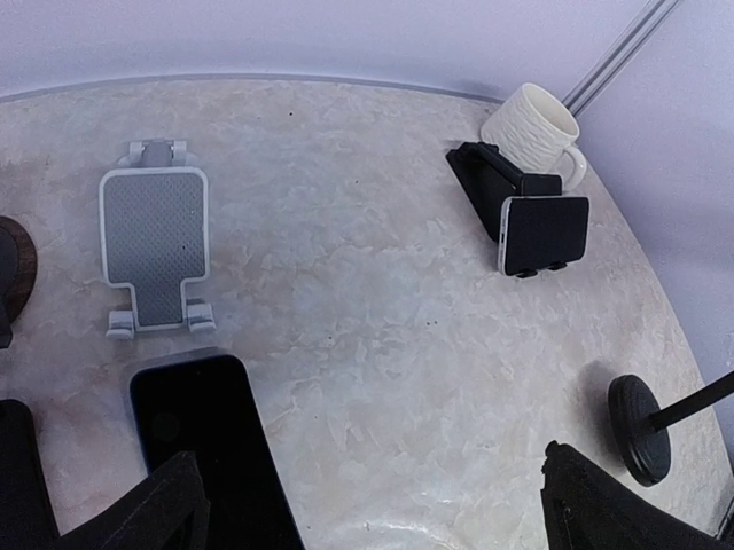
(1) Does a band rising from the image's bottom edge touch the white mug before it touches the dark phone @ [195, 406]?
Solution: No
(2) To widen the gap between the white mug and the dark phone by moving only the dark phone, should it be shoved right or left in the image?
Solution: Left
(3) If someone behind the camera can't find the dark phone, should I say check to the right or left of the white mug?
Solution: Left
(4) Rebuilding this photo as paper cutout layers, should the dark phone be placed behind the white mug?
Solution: No
